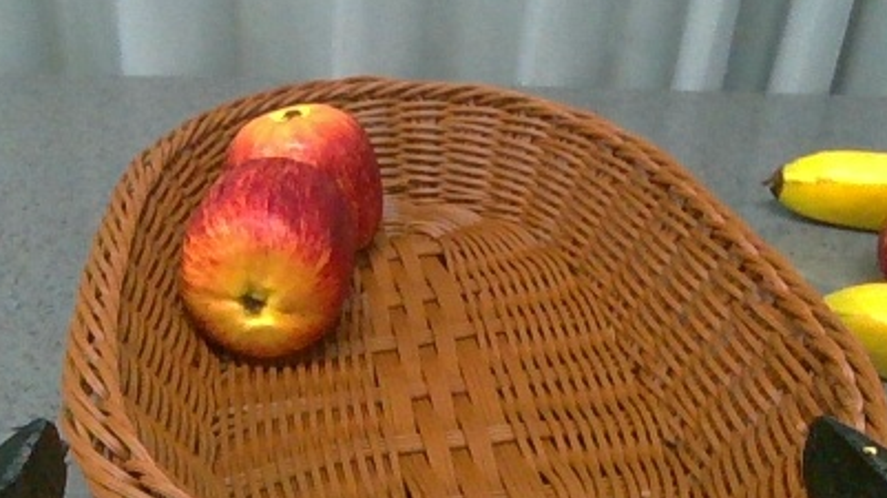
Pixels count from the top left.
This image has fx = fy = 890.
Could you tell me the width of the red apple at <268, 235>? 6.1 centimetres wide.
